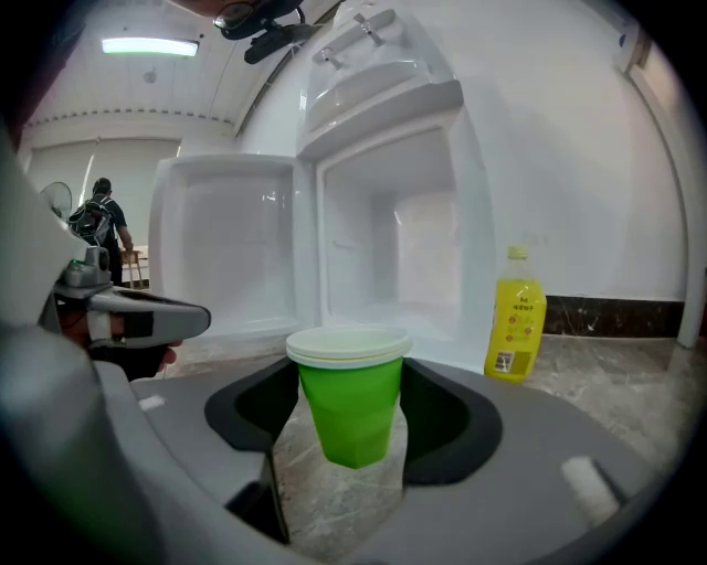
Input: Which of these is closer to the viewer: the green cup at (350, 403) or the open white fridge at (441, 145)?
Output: the green cup
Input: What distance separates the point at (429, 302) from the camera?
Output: 34.2 centimeters
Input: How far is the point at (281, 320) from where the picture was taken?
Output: 30.5 centimeters
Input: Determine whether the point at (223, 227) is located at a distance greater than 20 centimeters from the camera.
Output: yes
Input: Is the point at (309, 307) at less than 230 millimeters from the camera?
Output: no
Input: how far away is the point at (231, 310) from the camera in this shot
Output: 27.7 centimeters
